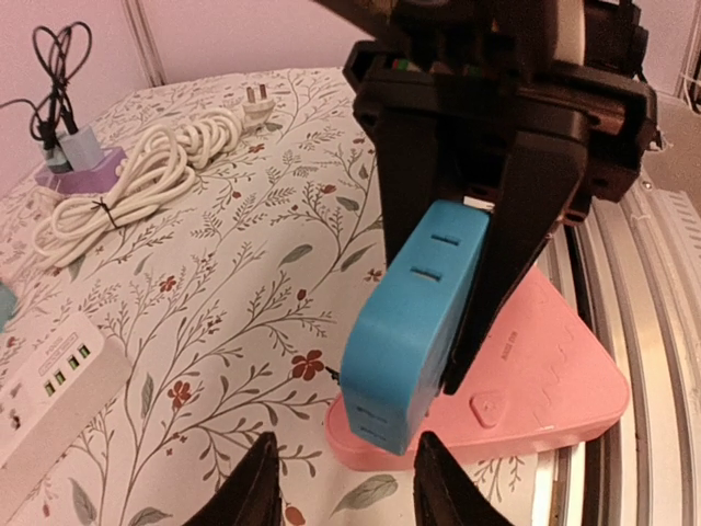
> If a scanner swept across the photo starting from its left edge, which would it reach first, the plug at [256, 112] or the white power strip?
the white power strip
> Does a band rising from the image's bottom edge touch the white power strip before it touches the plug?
yes
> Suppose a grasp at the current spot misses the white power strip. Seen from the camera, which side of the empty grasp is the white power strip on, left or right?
left
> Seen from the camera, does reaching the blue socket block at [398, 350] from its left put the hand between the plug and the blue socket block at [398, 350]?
yes
